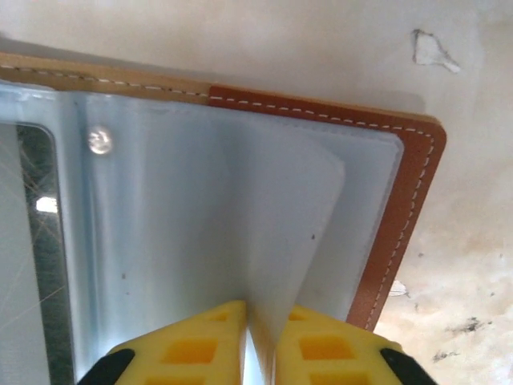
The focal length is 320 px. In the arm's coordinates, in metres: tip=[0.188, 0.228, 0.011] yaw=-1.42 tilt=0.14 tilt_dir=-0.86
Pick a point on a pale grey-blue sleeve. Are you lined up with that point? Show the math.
Pale grey-blue sleeve: at (281, 233)
Spot straight below the gripper: (258, 315)
Offset right in the image ≈ 0.005 m
Offset up in the image ≈ 0.028 m
Image right, in the arm's axes = (cos(yaw), sin(yaw)) = (cos(-1.42), sin(-1.42)) = (0.150, -0.989)
Image up, in the arm's axes = (-sin(yaw), cos(yaw)) = (0.989, 0.150)
Move = offset right × image right + offset up × image up = 0.005 × (0.150, -0.989) + 0.028 × (0.989, 0.150) = (0.028, -0.001) m
Target = tip + move = (0.188, 0.228) + (0.028, -0.001) = (0.216, 0.227) m
Distance to move = √(0.028² + (-0.001)²) = 0.028 m
Lined up (within 0.02 m)? 0.028 ≥ 0.02, so no
